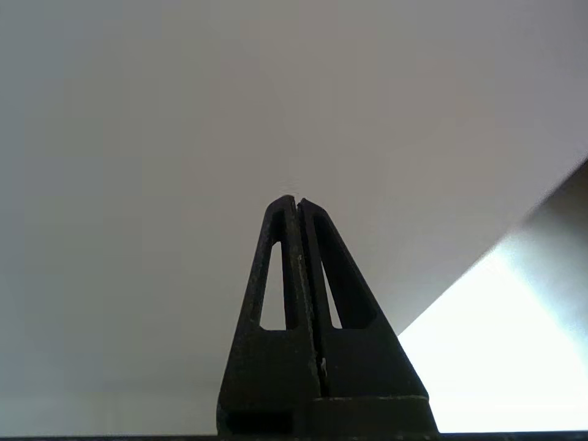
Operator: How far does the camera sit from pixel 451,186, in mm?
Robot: Approximately 394 mm.
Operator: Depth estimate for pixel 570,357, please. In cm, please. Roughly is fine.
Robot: Approximately 112 cm.
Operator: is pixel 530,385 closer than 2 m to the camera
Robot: Yes.
